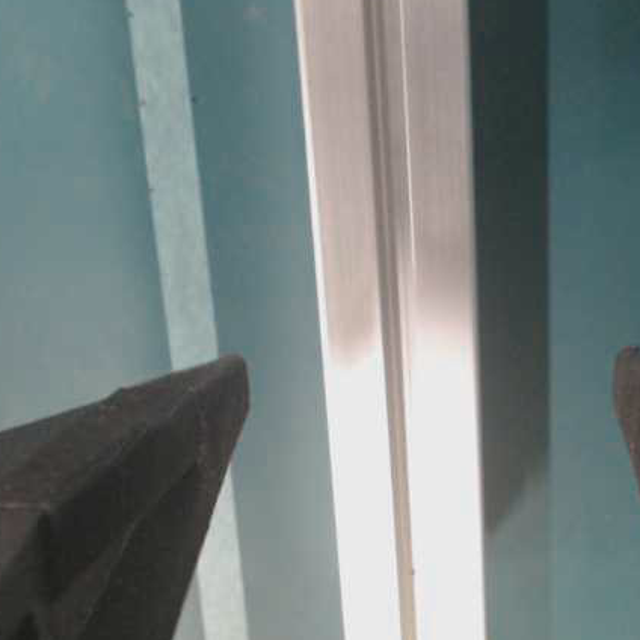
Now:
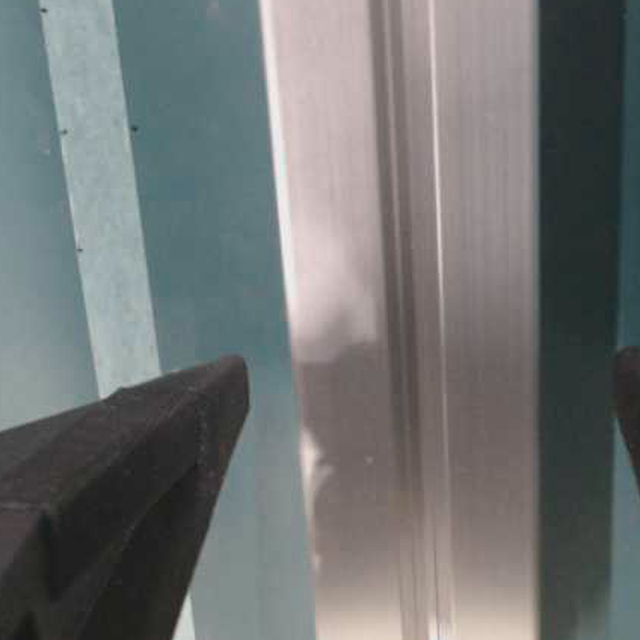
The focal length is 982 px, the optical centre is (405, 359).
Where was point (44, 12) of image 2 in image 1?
[130, 17]
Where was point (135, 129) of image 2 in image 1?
[195, 100]
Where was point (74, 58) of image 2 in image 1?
[152, 48]
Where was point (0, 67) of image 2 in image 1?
[97, 55]
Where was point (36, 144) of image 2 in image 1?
[122, 111]
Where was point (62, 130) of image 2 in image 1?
[141, 101]
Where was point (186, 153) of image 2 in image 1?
[232, 118]
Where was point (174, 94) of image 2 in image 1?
[224, 75]
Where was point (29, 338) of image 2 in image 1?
[112, 259]
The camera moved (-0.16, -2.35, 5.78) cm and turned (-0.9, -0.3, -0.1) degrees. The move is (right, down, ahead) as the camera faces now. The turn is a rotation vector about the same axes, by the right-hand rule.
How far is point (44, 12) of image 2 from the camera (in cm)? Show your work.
Match in image 1: (130, 17)
Lens distortion: small
With the camera's turn undone = (130, 17) rotated by (0.9, 0.3, 0.1) degrees = (135, 0)
Parallax in x = 135 - 44 = 91 px
Pixels from centre = 135 - 405 = -270 px
Depth = (focal length · move right - pixels from centre · move ahead) / parallax = (982 · (-0.16) - (-270) · 5.78) / 91 = (-157.12 - (-1560.6)) / 91 = 1403.48 / 91 = 15.4 cm
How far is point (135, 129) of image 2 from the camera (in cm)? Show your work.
Match in image 1: (195, 100)
Lens distortion: small
With the camera's turn undone = (195, 100) rotated by (0.9, 0.3, 0.1) degrees = (200, 83)
Parallax in x = 200 - 135 = 65 px
Pixels from centre = 200 - 405 = -205 px
Depth = (focal length · move right - pixels from centre · move ahead) / parallax = (982 · (-0.16) - (-205) · 5.78) / 65 = (-157.12 - (-1184.9)) / 65 = 1027.78 / 65 = 15.8 cm
